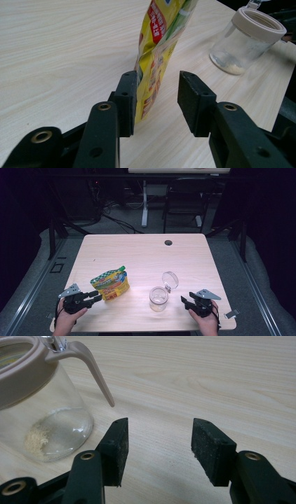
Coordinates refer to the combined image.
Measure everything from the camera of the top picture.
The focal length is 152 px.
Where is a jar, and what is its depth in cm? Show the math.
Location: (244, 42)
Edge pixels: (229, 21), (260, 55)
Apparent size = √((260 − 229)² + (55 − 21)²) = 46 px
Physical size ≈ 7.7 cm
Depth = focal length × physical size / apparent size = 152 × 7.7 / 46 = 25.4 cm
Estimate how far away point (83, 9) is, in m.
0.30
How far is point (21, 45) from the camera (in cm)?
21.0
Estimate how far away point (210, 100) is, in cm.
7.9
